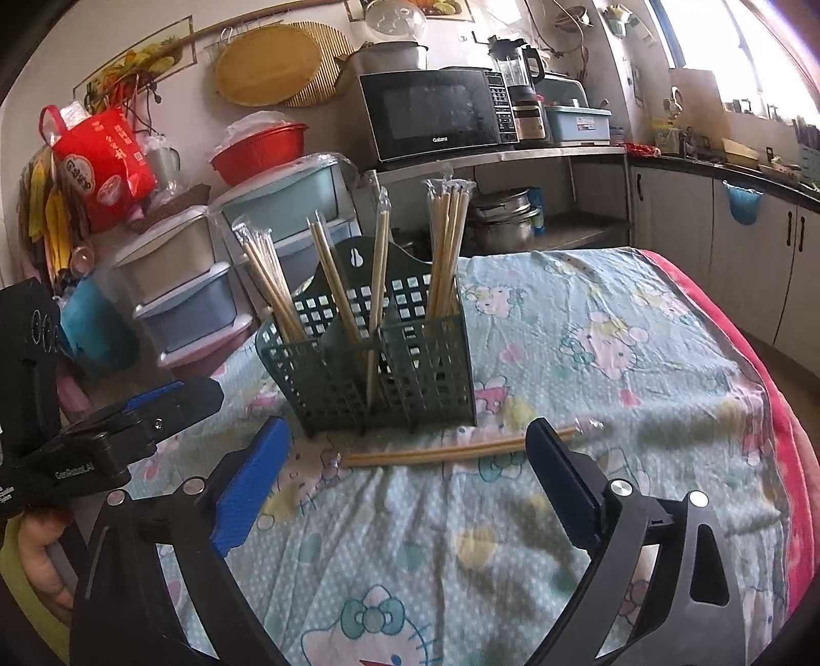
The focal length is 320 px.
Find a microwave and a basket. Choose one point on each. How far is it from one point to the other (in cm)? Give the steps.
Microwave: pixel (391, 116), depth ≈ 66.3 cm
Basket: pixel (425, 373), depth ≈ 24.6 cm
Gap across the image ≈ 59.6 cm
Depth gap = 66.3 − 24.6 = 41.7 cm
Distance = √(gap across the image² + depth gap²) = √(59.6² + 41.7²) = 72.7 cm
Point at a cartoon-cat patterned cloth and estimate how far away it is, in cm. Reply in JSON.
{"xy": [456, 565], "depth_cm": 15.9}
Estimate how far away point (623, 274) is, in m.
0.425
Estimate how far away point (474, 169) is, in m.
1.167
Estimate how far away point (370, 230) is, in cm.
89.2
